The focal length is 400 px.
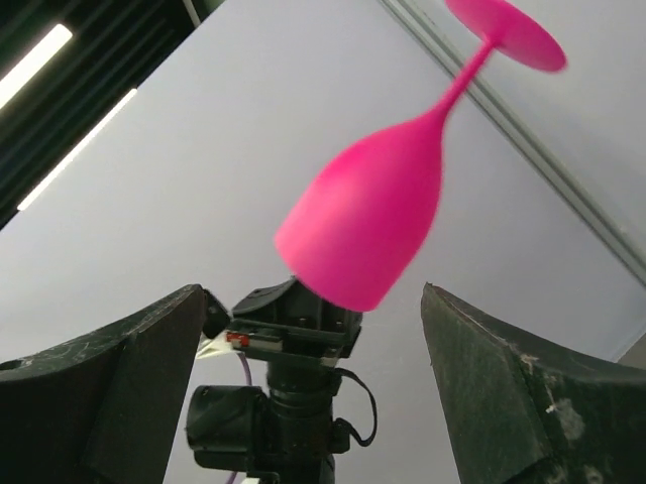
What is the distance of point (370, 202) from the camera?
0.691 feet

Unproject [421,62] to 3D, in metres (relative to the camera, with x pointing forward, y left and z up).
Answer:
(0.688, -0.181, 0.322)

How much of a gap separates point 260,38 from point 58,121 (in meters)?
2.44

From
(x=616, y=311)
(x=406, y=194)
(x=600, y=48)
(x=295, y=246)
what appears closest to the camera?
(x=406, y=194)

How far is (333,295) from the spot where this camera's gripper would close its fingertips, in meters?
0.08

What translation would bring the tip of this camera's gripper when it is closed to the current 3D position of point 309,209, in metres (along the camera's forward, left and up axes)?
(0.080, 0.003, 0.039)

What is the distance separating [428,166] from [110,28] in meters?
2.67

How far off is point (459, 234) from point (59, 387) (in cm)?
72.6

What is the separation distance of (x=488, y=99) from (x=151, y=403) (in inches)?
28.96

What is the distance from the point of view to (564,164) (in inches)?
27.18

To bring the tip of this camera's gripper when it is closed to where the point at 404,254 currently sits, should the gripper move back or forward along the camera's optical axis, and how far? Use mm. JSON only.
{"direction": "forward", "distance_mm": 76}

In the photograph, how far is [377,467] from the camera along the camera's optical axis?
29.48 inches

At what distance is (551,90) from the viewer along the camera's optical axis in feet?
1.91

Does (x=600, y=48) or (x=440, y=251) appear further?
(x=440, y=251)

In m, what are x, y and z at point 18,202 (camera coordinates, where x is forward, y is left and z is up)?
(2.676, 2.039, 0.303)

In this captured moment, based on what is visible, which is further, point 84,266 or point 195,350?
point 84,266

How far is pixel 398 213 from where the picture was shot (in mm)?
212

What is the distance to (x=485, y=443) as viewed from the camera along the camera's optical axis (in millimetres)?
93

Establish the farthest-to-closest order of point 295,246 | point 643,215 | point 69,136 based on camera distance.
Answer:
point 69,136
point 643,215
point 295,246

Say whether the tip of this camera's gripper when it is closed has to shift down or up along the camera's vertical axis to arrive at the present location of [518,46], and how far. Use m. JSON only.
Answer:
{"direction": "up", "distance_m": 0.116}

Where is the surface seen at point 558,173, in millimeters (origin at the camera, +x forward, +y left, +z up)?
(701, -430, 130)

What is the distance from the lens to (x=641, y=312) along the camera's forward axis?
2.450ft

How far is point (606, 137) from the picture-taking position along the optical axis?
57.0 centimetres

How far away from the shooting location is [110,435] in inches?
3.26

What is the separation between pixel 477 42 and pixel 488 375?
673mm

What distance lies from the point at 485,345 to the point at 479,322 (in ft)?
0.03

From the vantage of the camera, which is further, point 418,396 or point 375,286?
point 418,396
